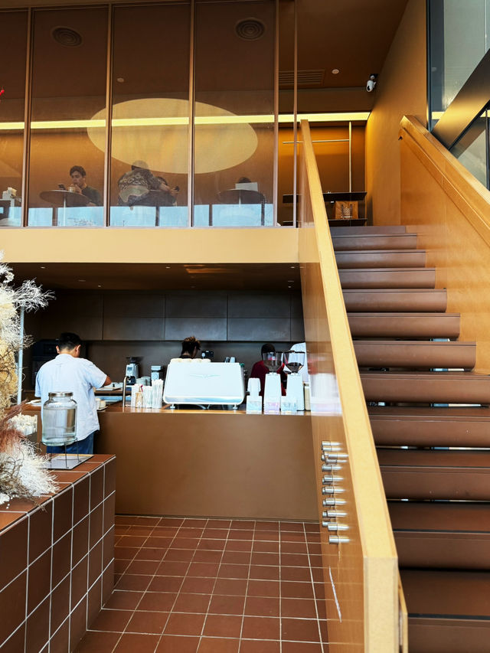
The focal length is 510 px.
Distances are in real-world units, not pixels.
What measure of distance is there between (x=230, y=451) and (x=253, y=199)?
2.40 m

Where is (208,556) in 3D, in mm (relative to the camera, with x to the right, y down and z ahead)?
(-252, 1598, 3506)

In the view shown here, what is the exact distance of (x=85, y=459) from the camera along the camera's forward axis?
2.80 metres

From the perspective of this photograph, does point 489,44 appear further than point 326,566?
Yes

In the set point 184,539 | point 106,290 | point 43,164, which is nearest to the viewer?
point 184,539

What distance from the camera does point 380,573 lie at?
988mm

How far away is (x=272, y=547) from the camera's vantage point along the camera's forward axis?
3684mm

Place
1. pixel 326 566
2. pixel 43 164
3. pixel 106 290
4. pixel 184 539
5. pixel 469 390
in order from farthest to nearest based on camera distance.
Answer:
pixel 106 290 > pixel 43 164 > pixel 184 539 > pixel 469 390 > pixel 326 566

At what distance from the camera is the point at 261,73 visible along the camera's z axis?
5.10 meters

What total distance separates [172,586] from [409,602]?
1.85 m

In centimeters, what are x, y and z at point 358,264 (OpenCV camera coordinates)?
(86, -47, 381)

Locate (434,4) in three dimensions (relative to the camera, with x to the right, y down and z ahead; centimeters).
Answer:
(165, -280, 441)

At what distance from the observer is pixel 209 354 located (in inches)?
302

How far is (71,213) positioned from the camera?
5020mm

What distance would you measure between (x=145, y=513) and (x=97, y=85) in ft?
13.8

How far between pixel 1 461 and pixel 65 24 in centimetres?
501

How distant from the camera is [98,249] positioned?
492cm

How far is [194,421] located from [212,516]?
807 mm

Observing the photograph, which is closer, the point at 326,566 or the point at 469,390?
the point at 326,566

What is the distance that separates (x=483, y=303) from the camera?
2826 mm

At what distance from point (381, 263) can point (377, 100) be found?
4035 mm

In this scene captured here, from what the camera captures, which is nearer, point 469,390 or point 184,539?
point 469,390

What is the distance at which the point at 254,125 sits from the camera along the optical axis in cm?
504
